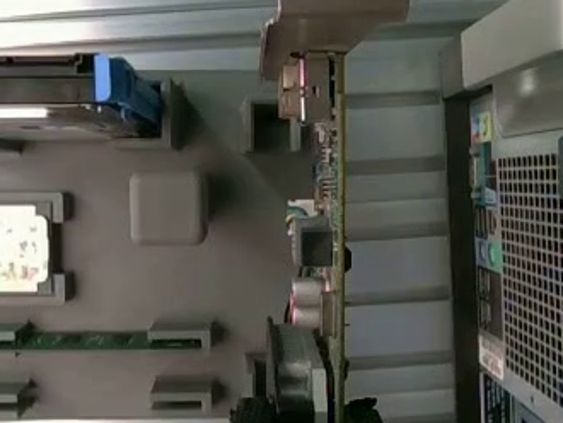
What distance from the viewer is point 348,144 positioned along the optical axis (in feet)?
1.328

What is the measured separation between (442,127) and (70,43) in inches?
8.94

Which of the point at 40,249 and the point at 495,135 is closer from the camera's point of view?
the point at 495,135

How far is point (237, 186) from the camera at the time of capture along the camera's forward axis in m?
0.400

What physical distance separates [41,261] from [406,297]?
0.216 meters

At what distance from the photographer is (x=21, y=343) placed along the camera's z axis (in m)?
0.374

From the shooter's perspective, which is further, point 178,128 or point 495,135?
point 178,128

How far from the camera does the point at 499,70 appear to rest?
0.301 meters

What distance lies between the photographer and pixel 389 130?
1.328ft

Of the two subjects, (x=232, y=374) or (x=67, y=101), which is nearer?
(x=67, y=101)

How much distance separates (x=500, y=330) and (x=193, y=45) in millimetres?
238

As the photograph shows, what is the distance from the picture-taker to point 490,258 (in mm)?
372

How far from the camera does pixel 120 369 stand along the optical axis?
40.1 cm

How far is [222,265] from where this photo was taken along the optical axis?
40.1 cm

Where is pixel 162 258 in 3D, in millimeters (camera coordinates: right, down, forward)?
(-71, 28, 400)

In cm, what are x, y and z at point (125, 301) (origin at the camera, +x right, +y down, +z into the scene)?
(-9.3, 5.4, 39.9)

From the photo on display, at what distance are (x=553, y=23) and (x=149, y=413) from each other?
0.303m

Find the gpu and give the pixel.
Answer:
[330, 229]
